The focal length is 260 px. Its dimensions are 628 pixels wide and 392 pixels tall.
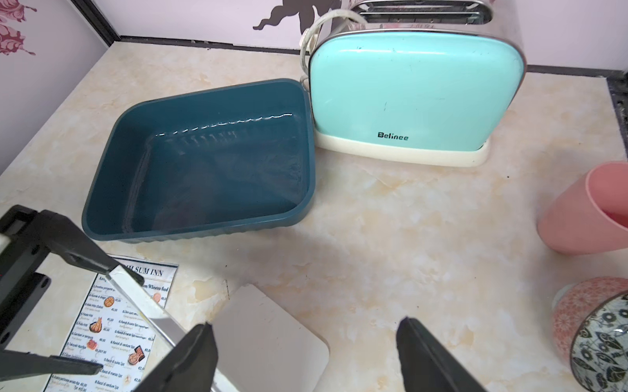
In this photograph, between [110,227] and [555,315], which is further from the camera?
[110,227]

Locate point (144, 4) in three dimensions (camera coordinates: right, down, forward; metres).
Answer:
(-0.428, -0.451, 0.635)

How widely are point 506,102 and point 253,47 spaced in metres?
0.571

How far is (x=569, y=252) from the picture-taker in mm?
341

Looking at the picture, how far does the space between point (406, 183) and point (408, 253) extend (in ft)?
0.352

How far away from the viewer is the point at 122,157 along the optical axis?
46.0 cm

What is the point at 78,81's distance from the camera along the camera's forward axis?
2.269 feet

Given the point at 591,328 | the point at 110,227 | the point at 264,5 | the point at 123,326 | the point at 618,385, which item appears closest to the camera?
the point at 618,385

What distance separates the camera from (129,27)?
2.334 ft

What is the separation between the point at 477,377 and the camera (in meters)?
0.313

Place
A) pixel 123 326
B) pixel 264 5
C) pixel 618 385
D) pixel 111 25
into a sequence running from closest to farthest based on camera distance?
pixel 618 385, pixel 123 326, pixel 264 5, pixel 111 25

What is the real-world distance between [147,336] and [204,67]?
536 millimetres

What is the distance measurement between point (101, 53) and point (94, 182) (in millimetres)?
560

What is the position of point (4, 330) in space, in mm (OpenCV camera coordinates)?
(-237, 96, 197)

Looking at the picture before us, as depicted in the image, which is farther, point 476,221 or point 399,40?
point 476,221

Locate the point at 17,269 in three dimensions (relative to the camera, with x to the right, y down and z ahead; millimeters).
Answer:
(-216, 50, 186)

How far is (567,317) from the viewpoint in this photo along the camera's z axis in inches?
10.62

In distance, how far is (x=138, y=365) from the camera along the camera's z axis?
14.05 inches

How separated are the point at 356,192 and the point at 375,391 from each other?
248mm

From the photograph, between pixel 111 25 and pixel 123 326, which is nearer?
pixel 123 326

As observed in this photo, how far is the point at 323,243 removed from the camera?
0.401 metres

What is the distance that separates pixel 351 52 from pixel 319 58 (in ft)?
0.136

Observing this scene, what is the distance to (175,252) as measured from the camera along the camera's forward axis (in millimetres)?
422
